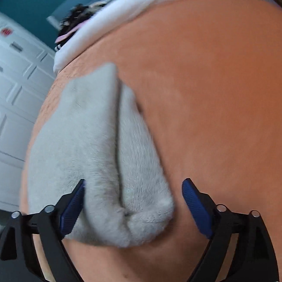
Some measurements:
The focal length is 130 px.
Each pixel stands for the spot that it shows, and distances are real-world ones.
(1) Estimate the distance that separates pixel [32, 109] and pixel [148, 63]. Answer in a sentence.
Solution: The direct distance between pixel [32, 109] and pixel [148, 63] works out to 54.4 in.
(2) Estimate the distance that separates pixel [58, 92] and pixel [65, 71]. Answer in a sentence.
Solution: The direct distance between pixel [58, 92] and pixel [65, 71] works out to 10.5 in.
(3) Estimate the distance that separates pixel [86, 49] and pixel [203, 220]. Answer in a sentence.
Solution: The direct distance between pixel [86, 49] and pixel [203, 220] works out to 35.0 in.
